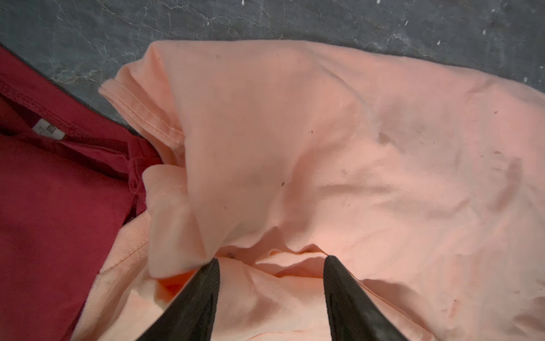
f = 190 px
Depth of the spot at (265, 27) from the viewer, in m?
0.155
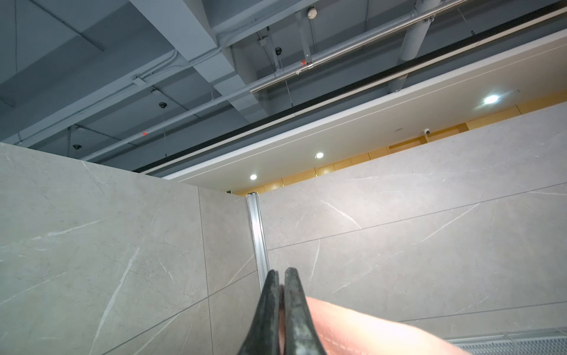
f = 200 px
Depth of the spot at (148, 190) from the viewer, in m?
0.389
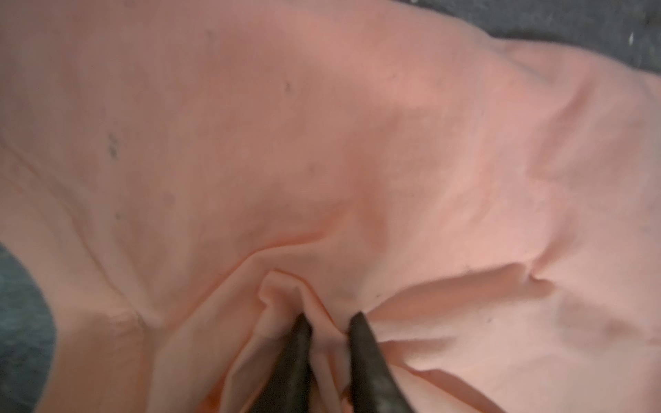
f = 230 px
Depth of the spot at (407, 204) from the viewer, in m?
0.089
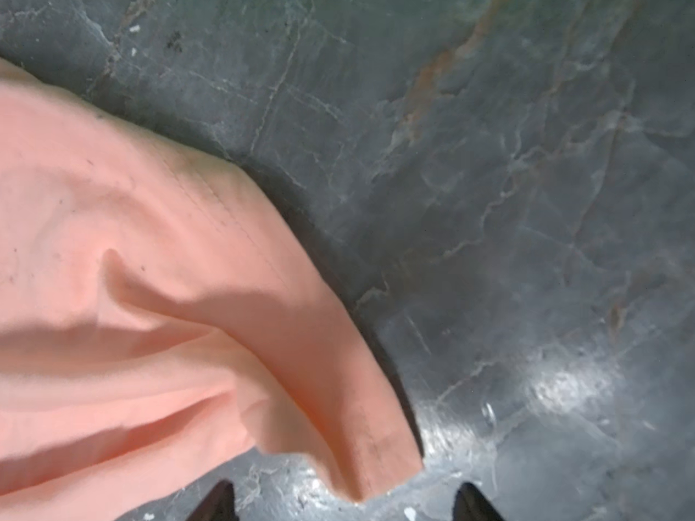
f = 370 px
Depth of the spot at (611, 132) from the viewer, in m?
0.106
